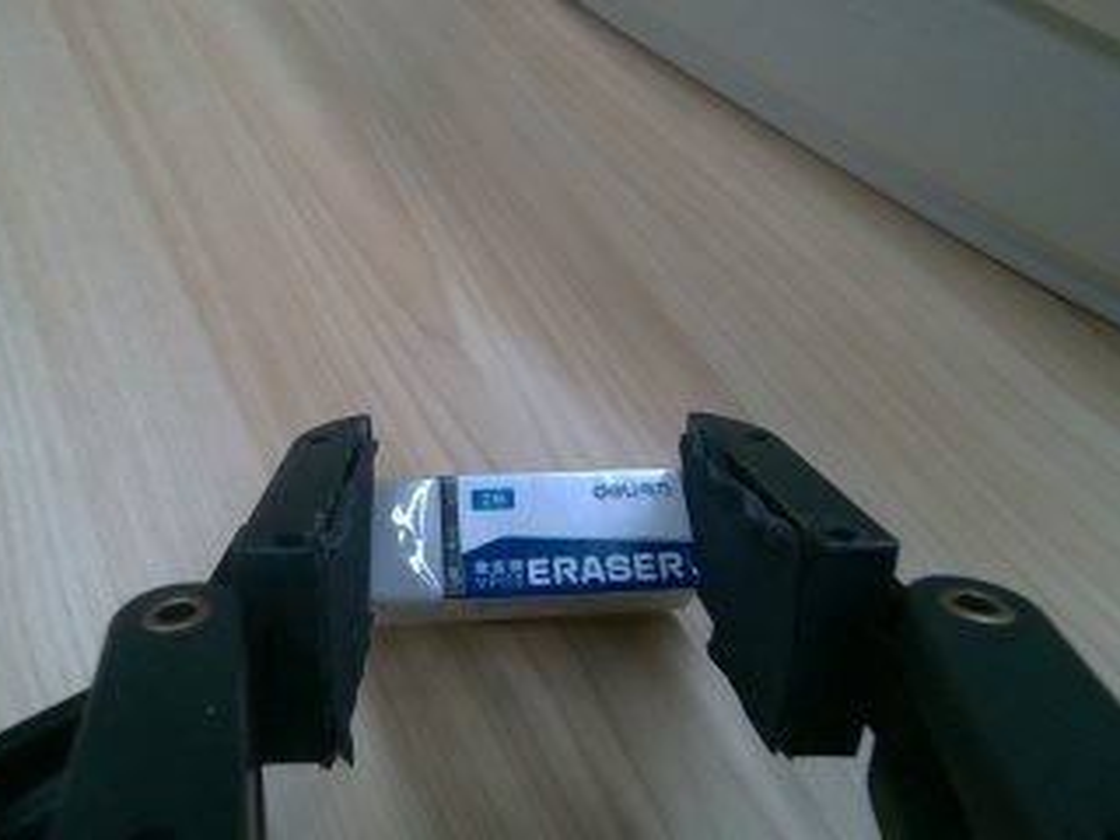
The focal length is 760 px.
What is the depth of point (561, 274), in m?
0.147
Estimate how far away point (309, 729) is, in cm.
6.9
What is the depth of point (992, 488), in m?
0.124
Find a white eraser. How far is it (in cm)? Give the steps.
Location: (512, 544)
Opposite edges: (531, 473), (536, 613)
Apparent span = √((536 − 531)² + (613 − 473)²) = 140 px
Actual span ≈ 1.6 cm
Distance = focal length × actual span ÷ apparent span = 760 × 1.6 ÷ 140 = 8.7 cm
